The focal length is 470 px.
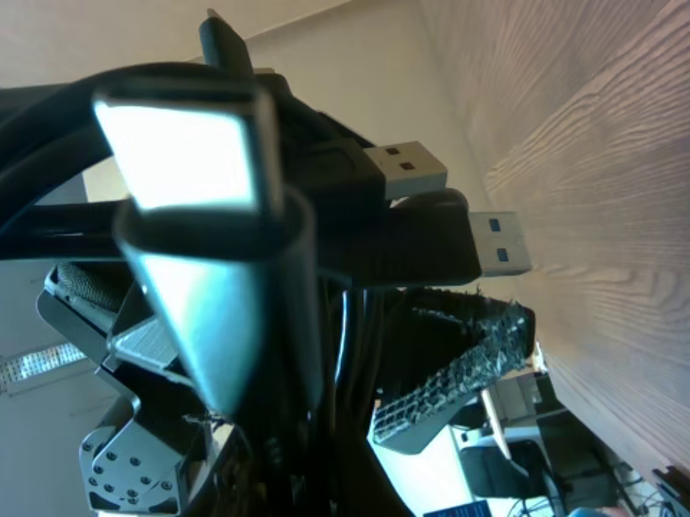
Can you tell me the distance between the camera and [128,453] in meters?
0.248

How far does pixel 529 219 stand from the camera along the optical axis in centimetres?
68.4

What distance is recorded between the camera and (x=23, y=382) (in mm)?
2240

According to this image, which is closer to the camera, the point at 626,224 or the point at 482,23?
the point at 626,224

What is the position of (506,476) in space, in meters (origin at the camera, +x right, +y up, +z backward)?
(1.183, -1.602, -3.503)

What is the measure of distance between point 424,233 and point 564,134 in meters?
0.405

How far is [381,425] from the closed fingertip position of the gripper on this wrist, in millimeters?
89

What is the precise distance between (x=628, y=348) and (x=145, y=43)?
0.837 meters

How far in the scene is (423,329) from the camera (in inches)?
7.05

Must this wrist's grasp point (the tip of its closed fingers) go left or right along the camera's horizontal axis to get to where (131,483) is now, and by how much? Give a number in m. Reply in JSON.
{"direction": "left", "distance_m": 0.115}

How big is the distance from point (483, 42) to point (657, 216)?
36.2 centimetres

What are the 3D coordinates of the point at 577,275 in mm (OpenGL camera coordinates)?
(274, -19, -569)

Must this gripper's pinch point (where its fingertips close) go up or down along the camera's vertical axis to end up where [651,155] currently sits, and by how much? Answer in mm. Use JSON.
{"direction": "up", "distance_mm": 107}

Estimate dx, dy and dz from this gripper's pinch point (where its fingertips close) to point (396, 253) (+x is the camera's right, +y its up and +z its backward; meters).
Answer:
(0.020, 0.036, -0.034)

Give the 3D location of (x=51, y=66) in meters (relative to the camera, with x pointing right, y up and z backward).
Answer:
(-0.496, 0.324, -0.748)

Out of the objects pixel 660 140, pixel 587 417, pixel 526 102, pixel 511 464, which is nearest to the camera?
pixel 660 140

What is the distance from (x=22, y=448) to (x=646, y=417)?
2.600 meters

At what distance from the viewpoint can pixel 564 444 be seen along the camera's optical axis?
11.212ft

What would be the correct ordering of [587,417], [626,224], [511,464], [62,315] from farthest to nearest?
[511,464] → [587,417] → [626,224] → [62,315]

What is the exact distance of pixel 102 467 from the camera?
0.253m

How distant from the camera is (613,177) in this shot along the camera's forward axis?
0.405m

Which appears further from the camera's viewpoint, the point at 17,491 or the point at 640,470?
the point at 17,491

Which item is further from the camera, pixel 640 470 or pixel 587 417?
pixel 587 417

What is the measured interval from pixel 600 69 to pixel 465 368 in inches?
12.44

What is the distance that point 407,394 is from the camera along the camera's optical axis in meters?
0.174

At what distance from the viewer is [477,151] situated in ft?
2.835

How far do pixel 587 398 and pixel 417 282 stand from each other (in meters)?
0.692
